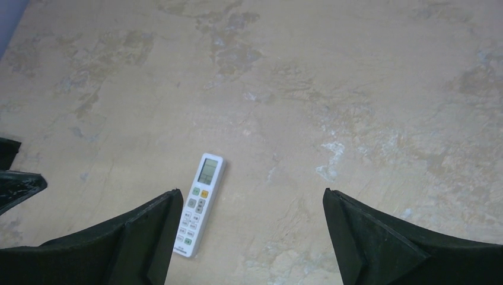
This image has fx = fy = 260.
### Exercise: find the lateral displacement from the fingertips to the remote. In mm, please. Digits only. Use signs: + is right.
-78

### Teleop check — nudging the hand 200 millimetres forward, would it still be short of the remote? (Y/N)
N

